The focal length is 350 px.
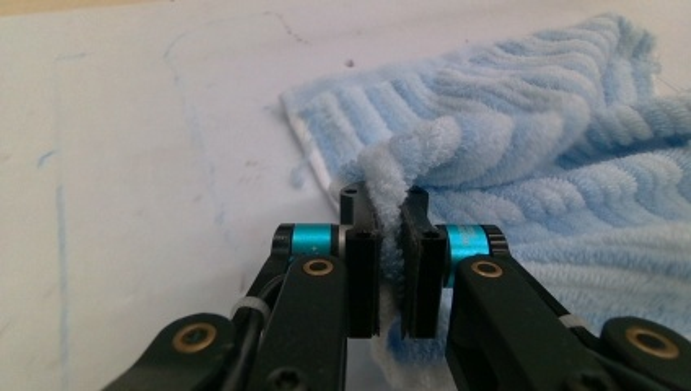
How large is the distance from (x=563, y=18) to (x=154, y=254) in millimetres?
315

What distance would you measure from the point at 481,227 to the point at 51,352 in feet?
0.416

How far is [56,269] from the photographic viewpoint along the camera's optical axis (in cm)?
11.9

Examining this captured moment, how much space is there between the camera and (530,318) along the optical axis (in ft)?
0.192

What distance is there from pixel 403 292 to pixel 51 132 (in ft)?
0.539

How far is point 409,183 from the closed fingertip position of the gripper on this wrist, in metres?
0.015

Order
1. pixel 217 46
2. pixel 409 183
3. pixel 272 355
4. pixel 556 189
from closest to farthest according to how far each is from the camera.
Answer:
pixel 272 355 → pixel 409 183 → pixel 556 189 → pixel 217 46

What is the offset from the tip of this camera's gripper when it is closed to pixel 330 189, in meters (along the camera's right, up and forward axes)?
(-0.016, 0.008, 0.031)

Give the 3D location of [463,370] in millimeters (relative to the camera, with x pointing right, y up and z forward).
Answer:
(24, -35, 70)

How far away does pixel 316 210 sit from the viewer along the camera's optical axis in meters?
0.138

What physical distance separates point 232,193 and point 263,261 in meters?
0.033

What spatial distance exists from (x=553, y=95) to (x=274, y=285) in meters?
0.159

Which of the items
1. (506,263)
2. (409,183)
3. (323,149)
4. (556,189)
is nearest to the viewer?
(506,263)

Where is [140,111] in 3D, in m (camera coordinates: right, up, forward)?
(-0.095, 0.039, 0.165)

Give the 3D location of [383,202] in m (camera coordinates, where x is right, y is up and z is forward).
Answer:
(0.011, -0.002, 0.098)

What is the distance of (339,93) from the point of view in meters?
0.177

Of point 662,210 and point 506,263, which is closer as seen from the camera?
point 506,263

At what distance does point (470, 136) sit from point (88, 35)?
0.692ft

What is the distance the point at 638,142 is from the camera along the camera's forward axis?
16.2cm

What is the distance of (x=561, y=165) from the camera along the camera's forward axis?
0.508 feet

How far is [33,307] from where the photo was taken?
0.364 feet

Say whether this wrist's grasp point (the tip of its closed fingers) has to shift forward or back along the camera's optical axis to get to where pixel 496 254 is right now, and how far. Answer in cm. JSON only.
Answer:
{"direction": "back", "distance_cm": 3.2}

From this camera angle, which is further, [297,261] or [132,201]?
[132,201]

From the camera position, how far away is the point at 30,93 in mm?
165

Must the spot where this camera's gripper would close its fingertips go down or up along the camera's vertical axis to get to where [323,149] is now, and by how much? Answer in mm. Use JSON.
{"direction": "up", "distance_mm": 27}

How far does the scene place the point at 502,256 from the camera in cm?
8.0

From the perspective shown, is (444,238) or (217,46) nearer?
(444,238)
